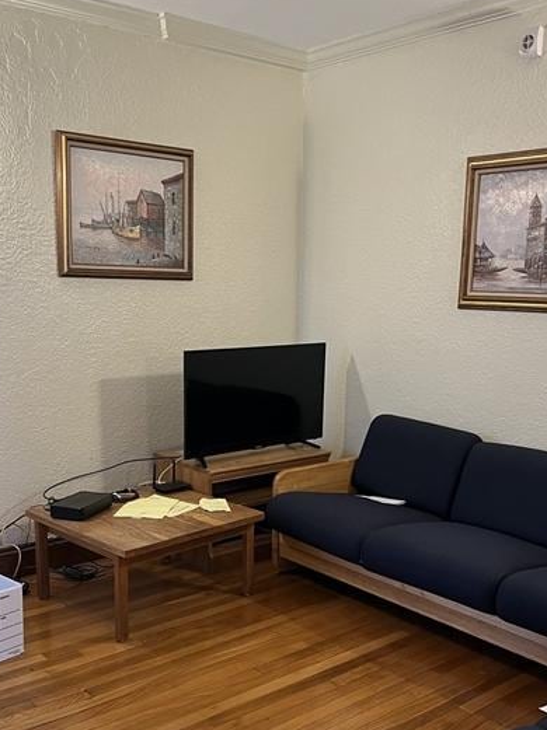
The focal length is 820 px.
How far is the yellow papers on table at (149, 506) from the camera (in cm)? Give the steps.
Edge pixels: (119, 507), (195, 506)
True size ≈ 34.4 cm
Apparent size = √((195 - 119)² + (507 - 506)²) = 76 px
Distance from the camera = focal length × true size / apparent size = 820 × 34.4 / 76 = 371.2 cm
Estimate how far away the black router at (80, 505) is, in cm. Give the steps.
Edge pixels: (48, 505), (111, 505)
True size ≈ 27.7 cm
Apparent size = 111 - 48 = 63 px
Distance from the camera = focal length × true size / apparent size = 820 × 27.7 / 63 = 360.5 cm
